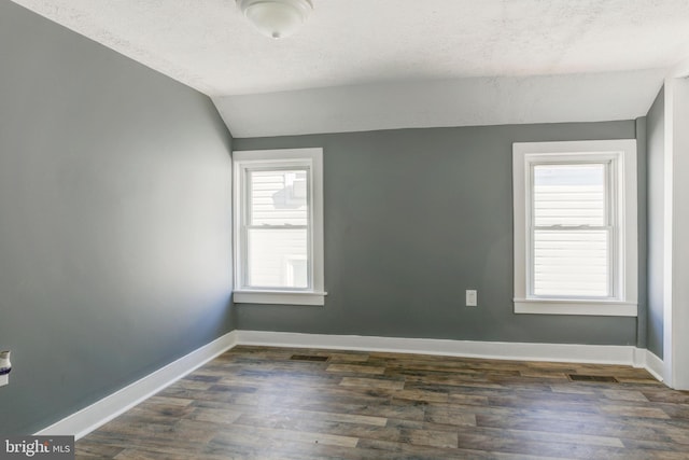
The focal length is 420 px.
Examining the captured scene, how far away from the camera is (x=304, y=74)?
310cm

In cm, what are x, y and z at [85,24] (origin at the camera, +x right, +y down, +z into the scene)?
(-136, -108, 222)

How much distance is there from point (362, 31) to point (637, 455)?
2579 millimetres

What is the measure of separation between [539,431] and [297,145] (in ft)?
9.27

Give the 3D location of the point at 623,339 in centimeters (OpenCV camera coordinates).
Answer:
(222, 87, 337)

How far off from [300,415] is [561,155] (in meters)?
2.81

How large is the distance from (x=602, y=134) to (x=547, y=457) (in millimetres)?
2517

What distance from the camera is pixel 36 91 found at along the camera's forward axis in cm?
207

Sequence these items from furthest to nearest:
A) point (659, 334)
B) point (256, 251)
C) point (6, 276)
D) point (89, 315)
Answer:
1. point (256, 251)
2. point (659, 334)
3. point (89, 315)
4. point (6, 276)

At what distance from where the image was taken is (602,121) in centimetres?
336

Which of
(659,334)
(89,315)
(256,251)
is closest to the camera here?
(89,315)

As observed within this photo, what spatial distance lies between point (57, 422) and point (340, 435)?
1454mm

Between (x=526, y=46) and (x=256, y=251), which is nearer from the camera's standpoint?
(x=526, y=46)

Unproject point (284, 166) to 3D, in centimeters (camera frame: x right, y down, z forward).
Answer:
(-55, -59, 390)

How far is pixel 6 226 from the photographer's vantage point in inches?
75.8

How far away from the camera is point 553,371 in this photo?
320cm

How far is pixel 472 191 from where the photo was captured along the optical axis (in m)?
3.56

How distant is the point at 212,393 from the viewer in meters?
2.82

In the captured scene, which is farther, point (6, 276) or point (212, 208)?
point (212, 208)

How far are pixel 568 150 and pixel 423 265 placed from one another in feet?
4.88

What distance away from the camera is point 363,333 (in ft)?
12.3

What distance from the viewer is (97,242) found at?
2408mm

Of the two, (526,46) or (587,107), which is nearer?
(526,46)
